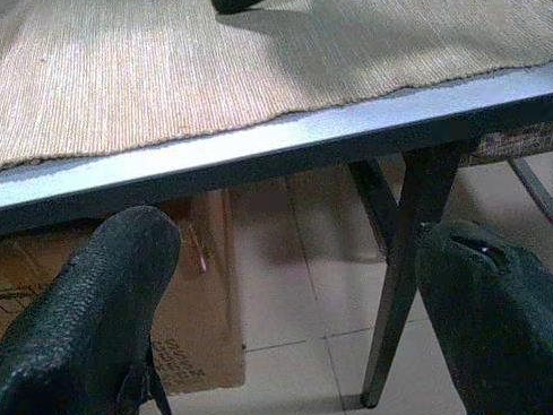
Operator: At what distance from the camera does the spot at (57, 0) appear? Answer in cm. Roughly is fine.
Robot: 25 centimeters
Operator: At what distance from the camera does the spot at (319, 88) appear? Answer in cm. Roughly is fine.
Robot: 19 centimeters
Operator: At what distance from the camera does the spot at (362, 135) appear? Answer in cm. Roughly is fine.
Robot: 18 centimeters
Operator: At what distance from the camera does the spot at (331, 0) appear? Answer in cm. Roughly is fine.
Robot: 23 centimeters
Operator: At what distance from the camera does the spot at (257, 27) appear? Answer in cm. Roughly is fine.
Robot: 22 centimeters
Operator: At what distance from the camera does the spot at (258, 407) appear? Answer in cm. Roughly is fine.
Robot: 77 centimeters
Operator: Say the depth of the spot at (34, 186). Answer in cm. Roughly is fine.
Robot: 17 centimeters
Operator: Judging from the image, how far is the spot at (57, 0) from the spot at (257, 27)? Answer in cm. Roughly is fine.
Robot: 12 centimeters
